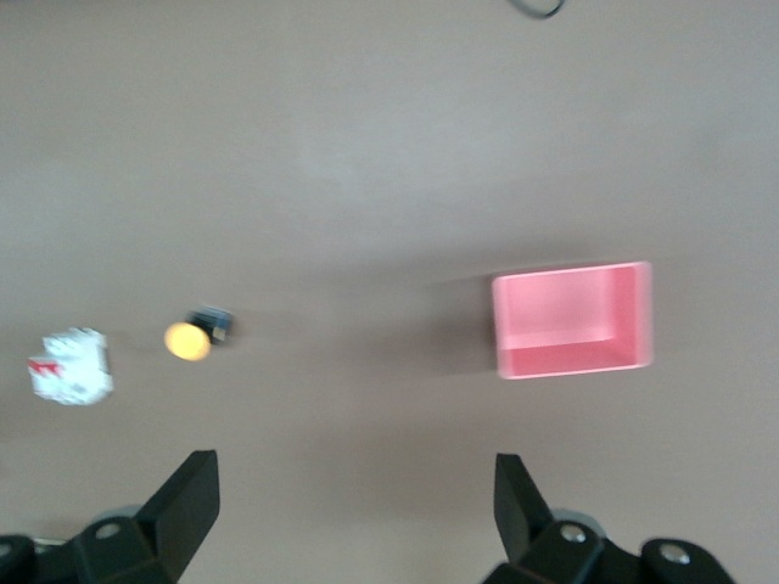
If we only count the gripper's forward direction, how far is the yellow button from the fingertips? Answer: 0.32 metres
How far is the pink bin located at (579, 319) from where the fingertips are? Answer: 0.44 metres
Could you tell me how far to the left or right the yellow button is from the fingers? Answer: left: 0.20 metres
